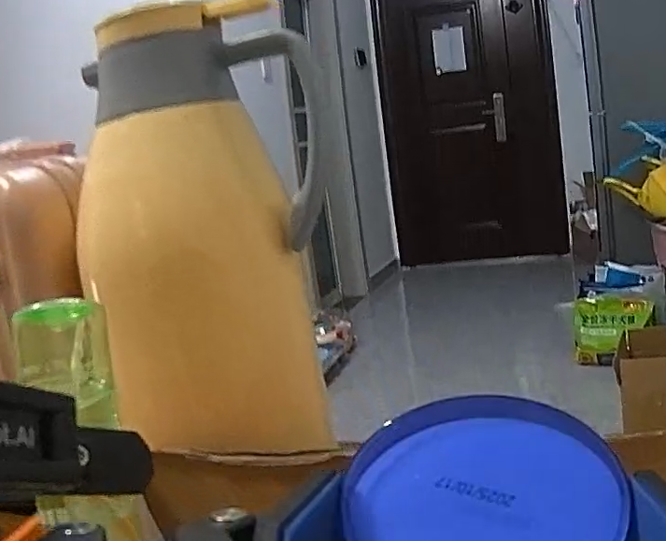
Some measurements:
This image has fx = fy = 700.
Can you see a round blue jar? Return a boolean.
Answer: True
